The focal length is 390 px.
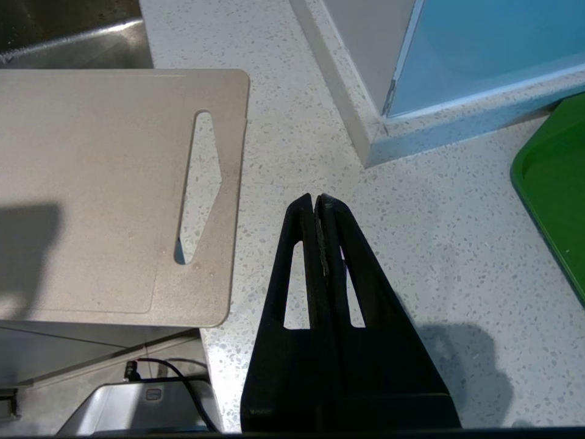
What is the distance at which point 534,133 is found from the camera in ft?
1.22

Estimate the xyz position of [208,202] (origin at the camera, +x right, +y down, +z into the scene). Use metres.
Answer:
(-0.080, -0.016, 0.367)

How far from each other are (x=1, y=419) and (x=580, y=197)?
1340 mm

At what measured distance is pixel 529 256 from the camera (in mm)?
347

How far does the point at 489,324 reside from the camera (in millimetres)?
325

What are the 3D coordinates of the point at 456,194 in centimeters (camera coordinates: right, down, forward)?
(15.2, -2.3, 36.8)

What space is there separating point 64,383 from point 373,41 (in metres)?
1.19

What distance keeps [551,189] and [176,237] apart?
352mm

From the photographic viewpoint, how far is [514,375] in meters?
0.31

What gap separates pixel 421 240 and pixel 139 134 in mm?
293

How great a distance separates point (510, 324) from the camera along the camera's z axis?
12.79 inches

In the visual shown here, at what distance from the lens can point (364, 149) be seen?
0.36 meters

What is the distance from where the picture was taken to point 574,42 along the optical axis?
1.067 feet

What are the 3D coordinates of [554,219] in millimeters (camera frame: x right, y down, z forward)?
(238, 0, 361)

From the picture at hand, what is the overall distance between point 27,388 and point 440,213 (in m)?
1.22

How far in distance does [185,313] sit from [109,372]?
909 mm

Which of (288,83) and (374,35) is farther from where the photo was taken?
(288,83)

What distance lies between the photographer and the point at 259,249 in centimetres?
35.1

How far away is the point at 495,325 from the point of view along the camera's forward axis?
1.064ft
